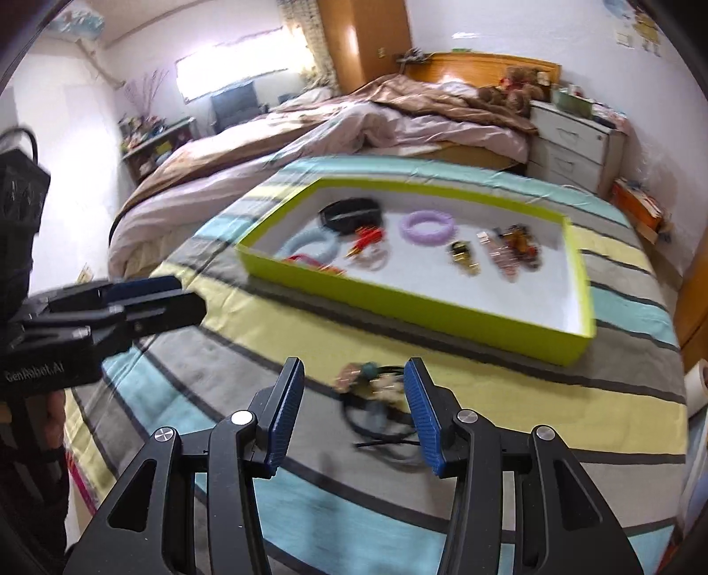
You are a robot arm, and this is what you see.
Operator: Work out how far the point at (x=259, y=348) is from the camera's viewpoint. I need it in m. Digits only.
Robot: 0.187
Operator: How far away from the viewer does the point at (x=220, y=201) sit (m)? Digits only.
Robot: 0.616
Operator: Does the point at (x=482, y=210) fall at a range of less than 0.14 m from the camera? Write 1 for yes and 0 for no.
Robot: 0
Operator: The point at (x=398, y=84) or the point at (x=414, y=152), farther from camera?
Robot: point at (x=398, y=84)
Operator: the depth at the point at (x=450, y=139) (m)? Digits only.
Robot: 0.829
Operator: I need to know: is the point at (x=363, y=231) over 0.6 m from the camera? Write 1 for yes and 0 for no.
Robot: 0
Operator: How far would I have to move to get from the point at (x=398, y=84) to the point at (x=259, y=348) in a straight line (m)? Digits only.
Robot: 2.178
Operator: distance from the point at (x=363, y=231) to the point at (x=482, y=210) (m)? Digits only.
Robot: 0.122
